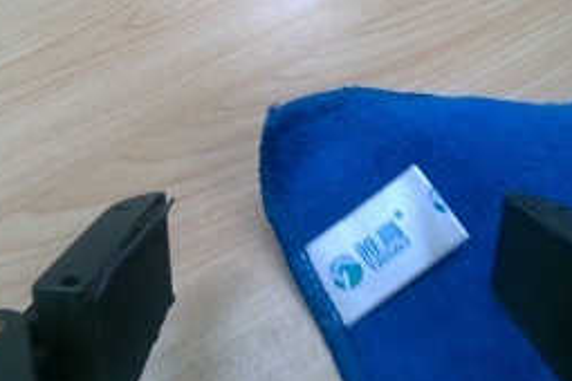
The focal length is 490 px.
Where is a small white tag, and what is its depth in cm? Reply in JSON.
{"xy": [393, 236], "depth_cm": 12.7}
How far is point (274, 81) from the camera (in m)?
0.157
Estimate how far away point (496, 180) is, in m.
0.122
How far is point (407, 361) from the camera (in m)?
0.113
